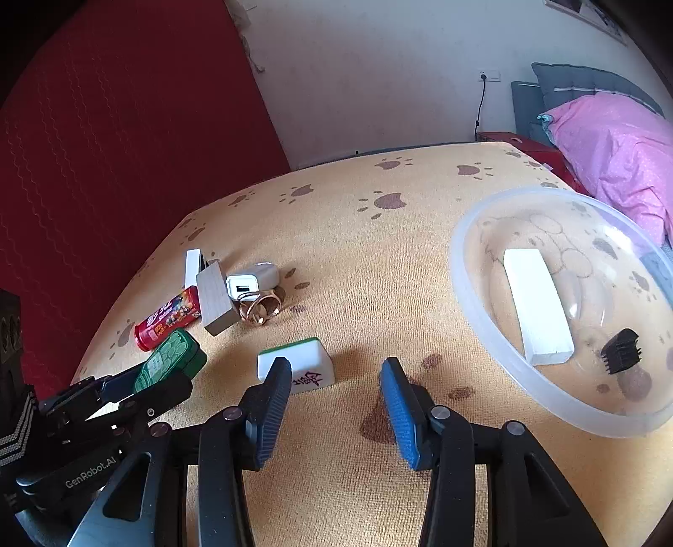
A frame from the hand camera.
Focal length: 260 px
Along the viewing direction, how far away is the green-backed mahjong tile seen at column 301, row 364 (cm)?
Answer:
roughly 13.4 cm
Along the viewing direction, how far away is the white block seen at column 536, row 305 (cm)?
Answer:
roughly 12.6 cm
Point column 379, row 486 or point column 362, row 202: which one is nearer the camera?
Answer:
point column 379, row 486
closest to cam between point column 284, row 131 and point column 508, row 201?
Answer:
point column 508, row 201
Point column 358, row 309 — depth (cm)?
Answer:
roughly 18.7 cm
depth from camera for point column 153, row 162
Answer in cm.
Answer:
roughly 48.0 cm
